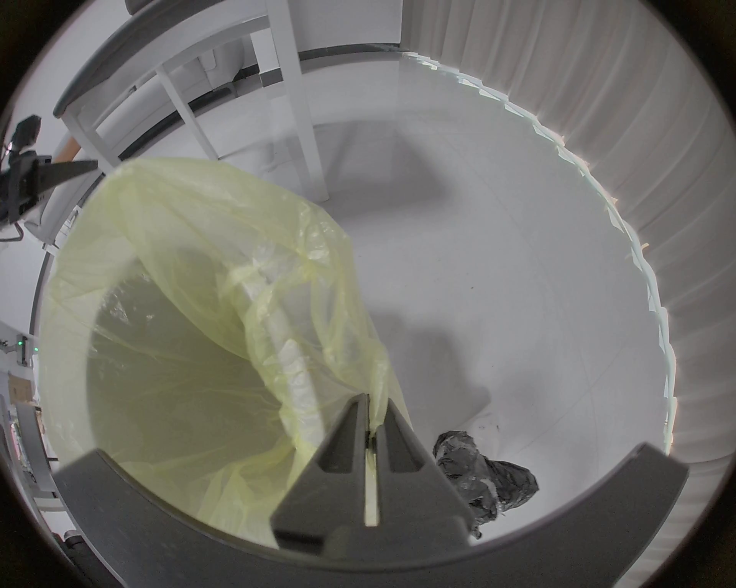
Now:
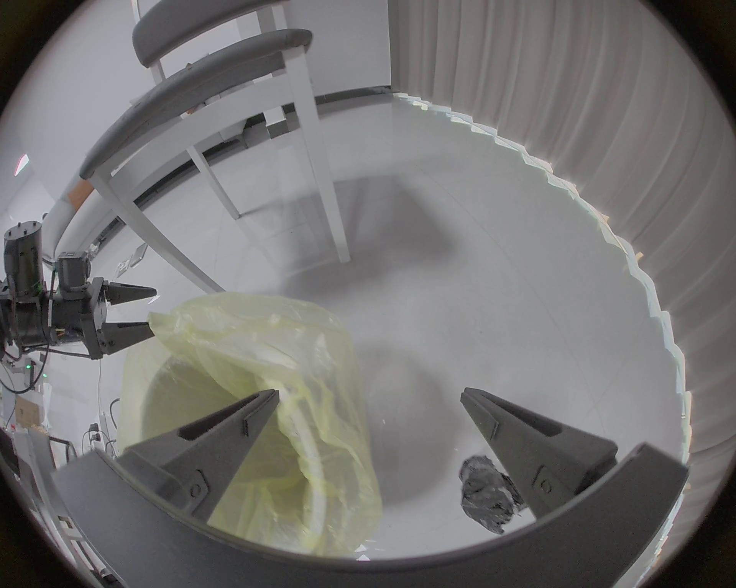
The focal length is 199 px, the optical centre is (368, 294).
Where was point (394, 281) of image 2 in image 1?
[376, 222]
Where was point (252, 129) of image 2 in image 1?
[246, 80]
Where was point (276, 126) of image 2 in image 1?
[269, 74]
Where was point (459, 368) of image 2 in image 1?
[442, 324]
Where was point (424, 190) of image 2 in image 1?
[421, 137]
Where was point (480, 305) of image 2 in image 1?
[473, 258]
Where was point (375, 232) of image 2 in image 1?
[361, 172]
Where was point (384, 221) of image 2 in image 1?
[373, 162]
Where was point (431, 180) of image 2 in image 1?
[430, 130]
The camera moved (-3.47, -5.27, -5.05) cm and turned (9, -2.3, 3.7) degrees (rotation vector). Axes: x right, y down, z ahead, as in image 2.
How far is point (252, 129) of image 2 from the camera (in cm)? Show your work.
In image 1: (246, 80)
Lens distortion: too large to triangulate
Depth by eye ~ 128.7 cm
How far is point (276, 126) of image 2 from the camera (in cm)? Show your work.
In image 1: (269, 74)
Lens distortion: too large to triangulate
Depth by eye ~ 96.7 cm
